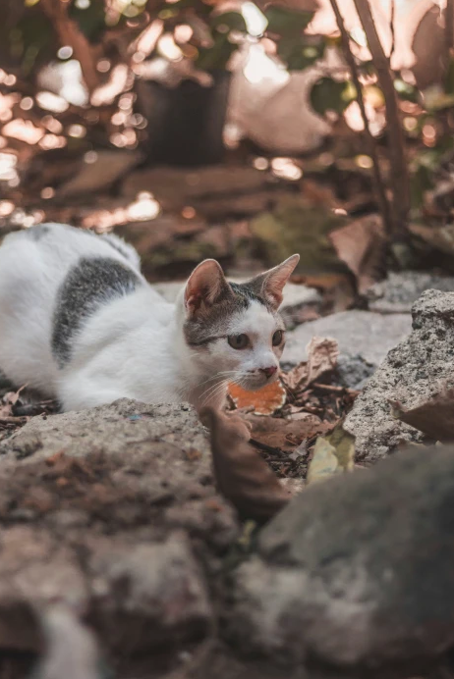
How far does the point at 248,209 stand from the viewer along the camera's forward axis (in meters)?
6.09

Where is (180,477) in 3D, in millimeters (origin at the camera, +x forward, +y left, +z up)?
(1953, 110, -325)

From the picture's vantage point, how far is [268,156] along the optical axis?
24.7 feet

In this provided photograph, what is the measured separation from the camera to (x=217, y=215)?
604 cm

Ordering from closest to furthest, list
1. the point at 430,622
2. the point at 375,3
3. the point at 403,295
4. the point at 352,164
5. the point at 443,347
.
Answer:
the point at 430,622 → the point at 443,347 → the point at 403,295 → the point at 375,3 → the point at 352,164

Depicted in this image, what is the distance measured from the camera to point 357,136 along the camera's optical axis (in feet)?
22.3

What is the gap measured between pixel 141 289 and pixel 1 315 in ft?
2.02

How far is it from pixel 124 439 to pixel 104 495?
340mm

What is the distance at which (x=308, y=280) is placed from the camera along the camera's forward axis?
465 centimetres

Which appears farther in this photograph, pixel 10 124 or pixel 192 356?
pixel 10 124

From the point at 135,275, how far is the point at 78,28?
385cm

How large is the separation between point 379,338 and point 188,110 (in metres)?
3.74

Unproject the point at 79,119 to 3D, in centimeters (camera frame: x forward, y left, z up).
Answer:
(745, 132, 197)

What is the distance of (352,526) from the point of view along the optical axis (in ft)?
5.32

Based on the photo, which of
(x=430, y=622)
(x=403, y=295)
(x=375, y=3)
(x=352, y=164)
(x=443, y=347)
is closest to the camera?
(x=430, y=622)

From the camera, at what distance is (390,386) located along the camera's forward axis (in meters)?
2.62

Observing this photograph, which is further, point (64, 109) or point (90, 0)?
point (64, 109)

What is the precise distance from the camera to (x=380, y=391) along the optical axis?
2.61m

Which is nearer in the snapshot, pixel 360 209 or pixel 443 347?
pixel 443 347

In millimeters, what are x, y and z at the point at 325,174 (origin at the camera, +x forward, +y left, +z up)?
(6864, -812, 1362)

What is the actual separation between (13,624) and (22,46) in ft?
21.1

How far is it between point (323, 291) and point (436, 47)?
1807 millimetres

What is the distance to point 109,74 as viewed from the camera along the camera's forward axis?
7.14 metres
